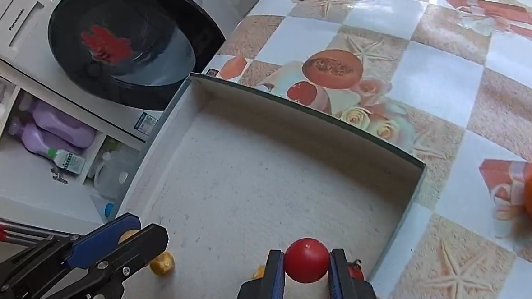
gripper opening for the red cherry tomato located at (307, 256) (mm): 19
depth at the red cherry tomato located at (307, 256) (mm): 112
